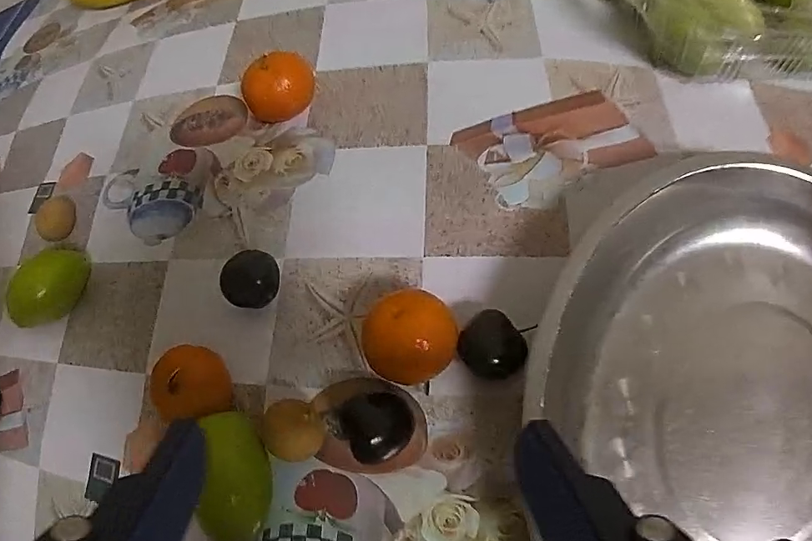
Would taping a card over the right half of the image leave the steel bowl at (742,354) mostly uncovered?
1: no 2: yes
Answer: 1
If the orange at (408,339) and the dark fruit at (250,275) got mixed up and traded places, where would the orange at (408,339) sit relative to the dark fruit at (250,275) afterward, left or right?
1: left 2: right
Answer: 1
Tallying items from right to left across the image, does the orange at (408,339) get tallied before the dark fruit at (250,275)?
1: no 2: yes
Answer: 2
